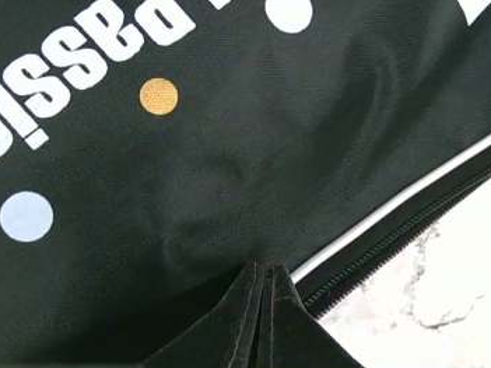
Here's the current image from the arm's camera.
Looking at this frame, how far are the fingertips from the bag @ (209,72)?

56 millimetres

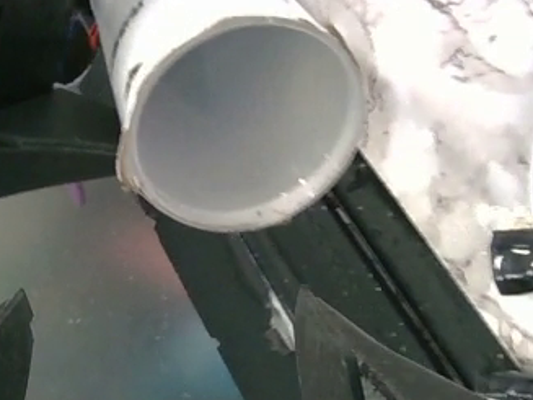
Looking at this frame, how far are the fingertips from the white tube @ (240,97)?

70 millimetres

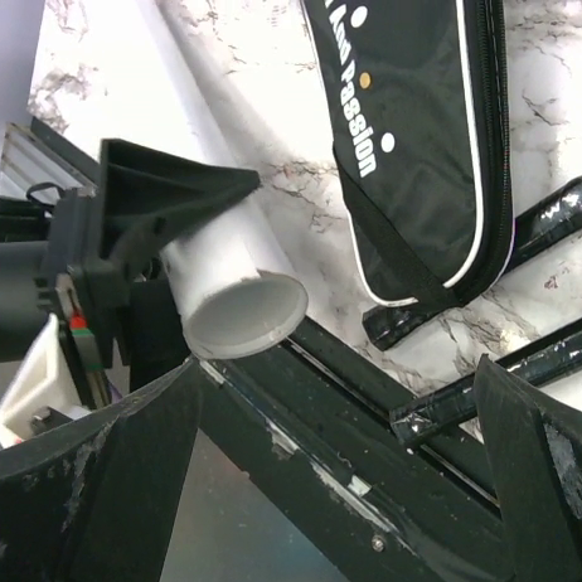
Looking at this frame, how far are the fingertips from the white tube @ (237,290)?

121 millimetres

